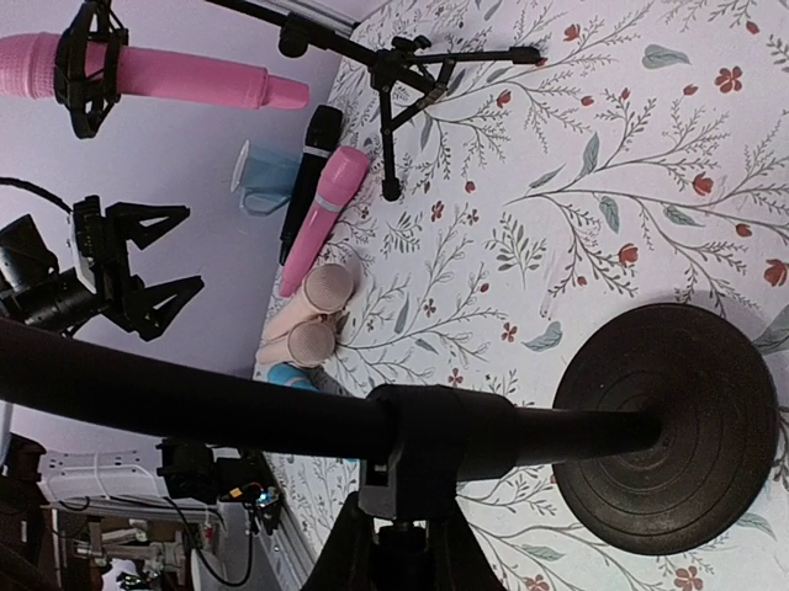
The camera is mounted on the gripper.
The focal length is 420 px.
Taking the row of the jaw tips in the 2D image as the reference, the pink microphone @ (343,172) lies above it.
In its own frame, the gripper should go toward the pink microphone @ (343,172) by 55 mm left and 19 mm up.
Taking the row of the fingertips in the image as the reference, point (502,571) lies below it.
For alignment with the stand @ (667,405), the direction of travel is right.
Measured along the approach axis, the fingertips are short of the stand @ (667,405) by 48 mm.
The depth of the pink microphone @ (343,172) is 434 mm.
